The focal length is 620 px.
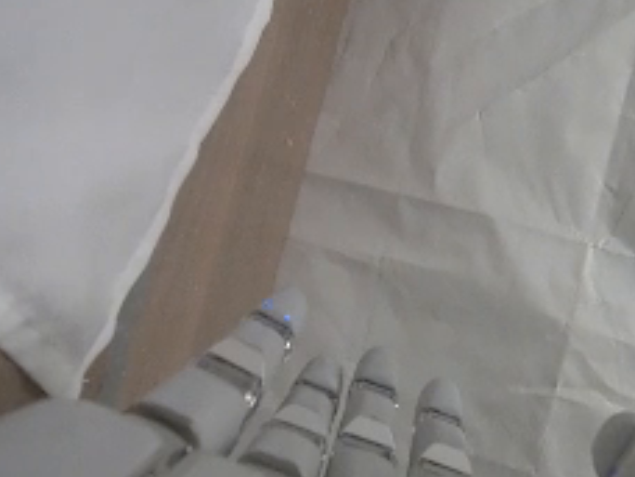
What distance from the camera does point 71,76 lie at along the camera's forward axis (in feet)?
0.633

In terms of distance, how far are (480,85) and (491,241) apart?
119 mm

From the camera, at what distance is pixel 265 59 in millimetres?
371

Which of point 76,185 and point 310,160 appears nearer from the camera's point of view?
point 76,185

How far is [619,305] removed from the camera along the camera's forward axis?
18.65 inches

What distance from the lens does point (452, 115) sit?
20.48 inches

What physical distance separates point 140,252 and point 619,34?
42.5 centimetres

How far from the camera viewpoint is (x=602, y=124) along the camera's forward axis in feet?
1.624

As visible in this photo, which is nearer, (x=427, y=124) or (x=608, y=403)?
(x=608, y=403)

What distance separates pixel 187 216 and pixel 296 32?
0.552 ft

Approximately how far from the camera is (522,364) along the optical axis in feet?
1.568

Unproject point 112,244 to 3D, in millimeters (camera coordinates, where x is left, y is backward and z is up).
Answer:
(68, -228, -4)

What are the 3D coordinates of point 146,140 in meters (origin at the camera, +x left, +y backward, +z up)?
(0.060, -0.244, 0.030)

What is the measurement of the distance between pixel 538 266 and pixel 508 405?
4.25 inches

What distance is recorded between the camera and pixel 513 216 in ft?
1.630

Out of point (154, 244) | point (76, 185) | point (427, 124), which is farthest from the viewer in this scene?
point (427, 124)

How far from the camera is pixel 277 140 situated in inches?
16.98

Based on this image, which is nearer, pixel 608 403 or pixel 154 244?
pixel 154 244

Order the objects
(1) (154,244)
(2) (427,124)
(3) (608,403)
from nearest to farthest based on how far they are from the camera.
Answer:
1. (1) (154,244)
2. (3) (608,403)
3. (2) (427,124)

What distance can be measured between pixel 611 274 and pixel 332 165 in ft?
0.800

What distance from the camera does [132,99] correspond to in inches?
8.97

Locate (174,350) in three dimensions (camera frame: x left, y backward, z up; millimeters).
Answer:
(70, -321, -54)

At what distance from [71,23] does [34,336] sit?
8.0cm
